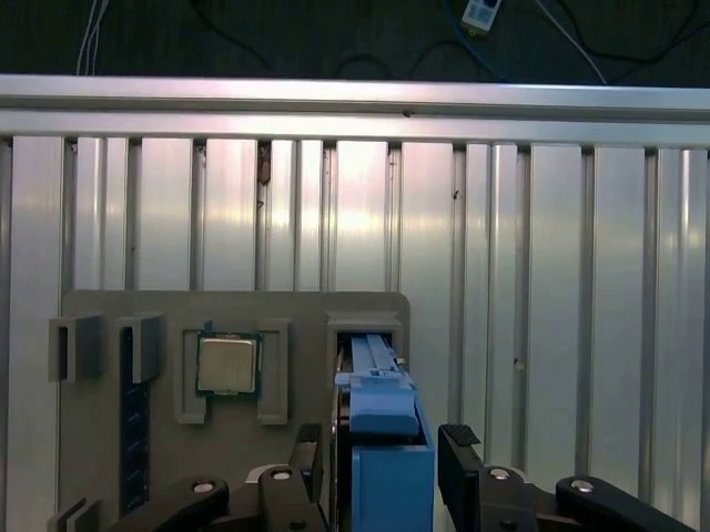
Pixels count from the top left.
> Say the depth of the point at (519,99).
0.268 meters
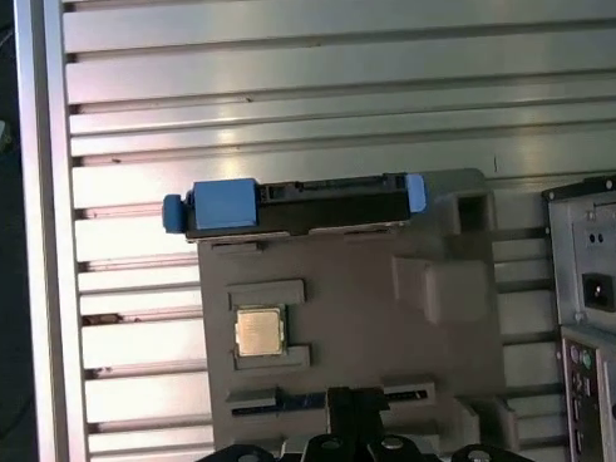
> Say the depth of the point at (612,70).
0.379 meters
